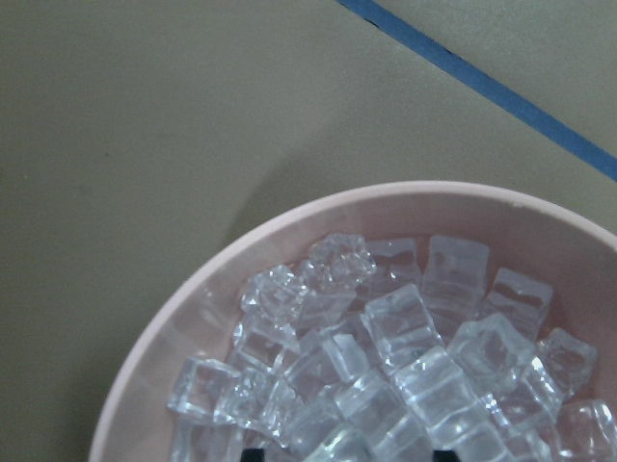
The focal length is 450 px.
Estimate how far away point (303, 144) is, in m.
0.23
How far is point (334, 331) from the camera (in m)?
0.18
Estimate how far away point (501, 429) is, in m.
0.17
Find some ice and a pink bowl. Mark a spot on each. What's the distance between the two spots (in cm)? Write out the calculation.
Ice: pixel (569, 358), depth ≈ 17.9 cm
Pink bowl: pixel (536, 238), depth ≈ 14.9 cm
Difference in the image plane ≈ 5.7 cm
Depth difference = 17.9 - 14.9 = 3.0 cm
Straight-line distance = √(difference in the image plane² + depth difference²) = √(5.7² + 3.0²) = 6.4 cm
